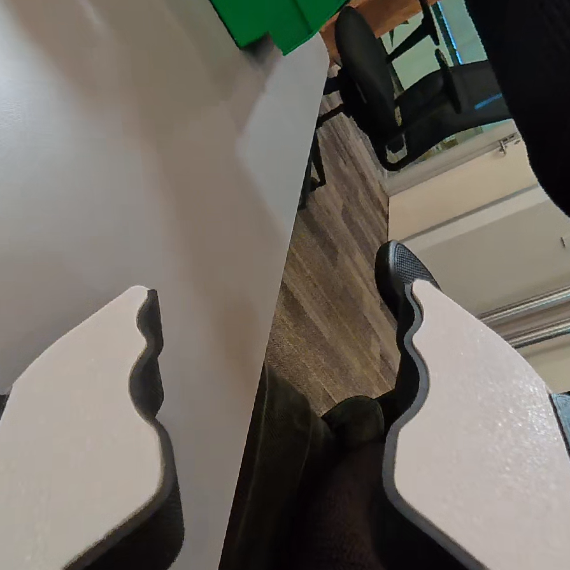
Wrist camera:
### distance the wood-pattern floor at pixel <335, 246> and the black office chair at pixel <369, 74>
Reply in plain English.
A string stretched from the wood-pattern floor at pixel <335, 246> to the black office chair at pixel <369, 74> would measure 0.95 meters.

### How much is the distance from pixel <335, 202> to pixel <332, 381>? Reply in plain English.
Pixel <335, 202> and pixel <332, 381> are 1.24 meters apart.

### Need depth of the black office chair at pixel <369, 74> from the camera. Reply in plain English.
The depth of the black office chair at pixel <369, 74> is 1.91 meters.

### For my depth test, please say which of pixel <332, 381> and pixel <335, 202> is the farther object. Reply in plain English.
Between pixel <332, 381> and pixel <335, 202>, the object deeper in the scene is pixel <335, 202>.

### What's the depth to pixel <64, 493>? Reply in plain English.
Pixel <64, 493> sits 0.07 meters from the camera.

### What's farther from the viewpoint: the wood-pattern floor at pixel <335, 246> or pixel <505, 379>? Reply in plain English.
Comparing how far the wood-pattern floor at pixel <335, 246> and pixel <505, 379> are from the camera, the farther is the wood-pattern floor at pixel <335, 246>.

